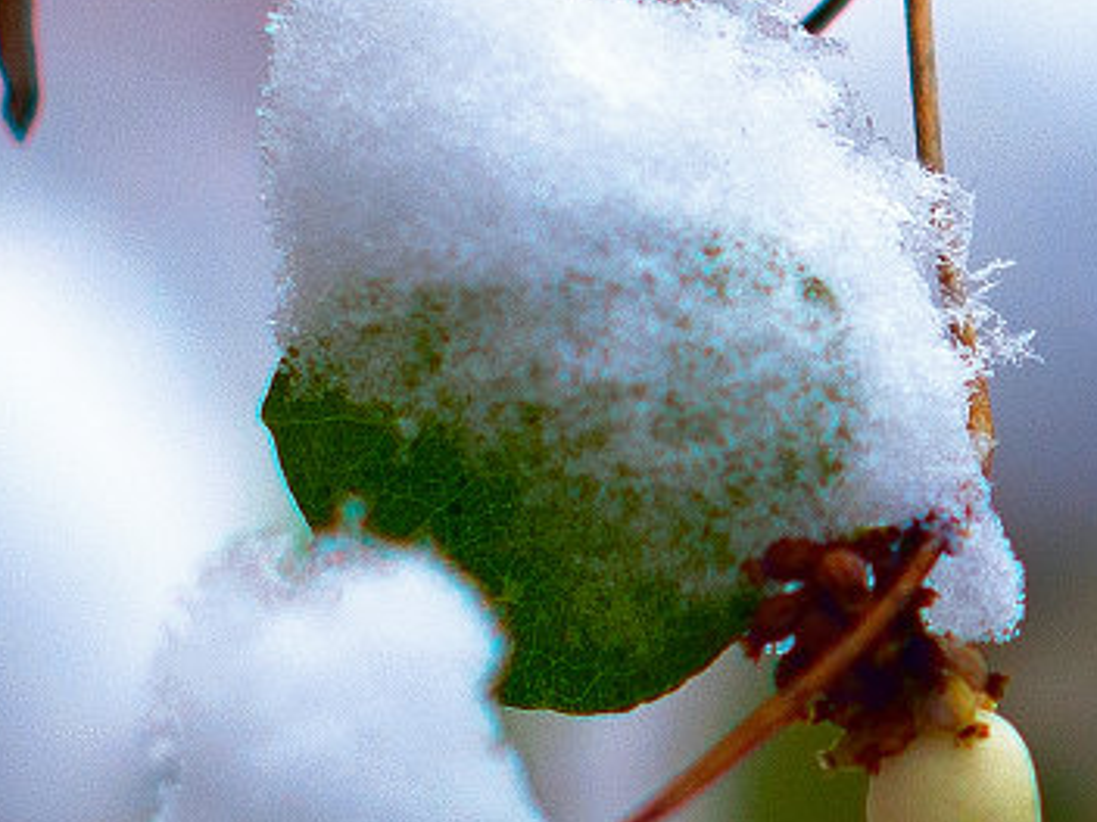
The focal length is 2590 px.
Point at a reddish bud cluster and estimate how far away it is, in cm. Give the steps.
Location: (886, 667)
Endpoints: (771, 546), (948, 730)
Apparent size = √((948 − 771)² + (730 − 546)²) = 255 px
Physical size ≈ 1.3 cm
Depth = focal length × physical size ÷ apparent size = 2590 × 1.3 ÷ 255 = 13.2 cm
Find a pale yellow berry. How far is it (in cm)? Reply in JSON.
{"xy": [958, 814], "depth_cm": 13.0}
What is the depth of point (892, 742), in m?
0.132
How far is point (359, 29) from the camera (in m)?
0.136
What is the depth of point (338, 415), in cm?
13.3
